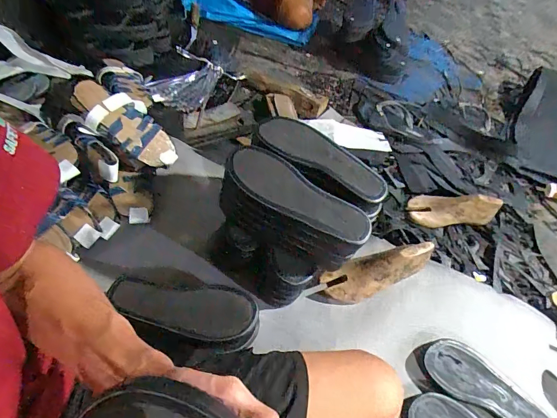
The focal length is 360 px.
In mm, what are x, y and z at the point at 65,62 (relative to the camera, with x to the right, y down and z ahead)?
(-559, -383, 954)

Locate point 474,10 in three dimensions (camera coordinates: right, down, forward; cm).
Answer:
(82.4, -83.2, 152.9)

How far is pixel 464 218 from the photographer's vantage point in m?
0.829

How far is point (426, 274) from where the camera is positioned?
75.6 centimetres

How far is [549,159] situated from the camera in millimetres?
1237

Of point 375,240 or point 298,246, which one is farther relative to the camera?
point 375,240

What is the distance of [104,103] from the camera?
701 mm

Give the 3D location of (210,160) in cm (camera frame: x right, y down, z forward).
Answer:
(-15.4, -11.1, 82.6)

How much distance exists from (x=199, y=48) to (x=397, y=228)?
3.314ft

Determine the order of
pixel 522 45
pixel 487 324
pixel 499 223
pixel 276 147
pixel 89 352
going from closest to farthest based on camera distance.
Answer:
pixel 89 352
pixel 276 147
pixel 487 324
pixel 499 223
pixel 522 45

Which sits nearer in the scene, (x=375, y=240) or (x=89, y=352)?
(x=89, y=352)

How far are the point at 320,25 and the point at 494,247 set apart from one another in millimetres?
911

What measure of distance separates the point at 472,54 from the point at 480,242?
0.930m

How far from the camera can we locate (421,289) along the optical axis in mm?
722

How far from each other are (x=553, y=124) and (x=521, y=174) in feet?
1.039

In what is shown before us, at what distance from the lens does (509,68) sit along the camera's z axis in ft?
4.618

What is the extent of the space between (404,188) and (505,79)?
820 mm

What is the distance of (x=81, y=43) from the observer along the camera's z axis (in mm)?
972

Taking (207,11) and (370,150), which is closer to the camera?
(370,150)

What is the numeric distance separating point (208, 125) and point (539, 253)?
0.882 meters

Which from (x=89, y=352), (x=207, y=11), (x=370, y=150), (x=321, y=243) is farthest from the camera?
(x=207, y=11)

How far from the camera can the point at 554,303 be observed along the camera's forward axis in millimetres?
790

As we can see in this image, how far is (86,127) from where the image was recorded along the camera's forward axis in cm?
70.1
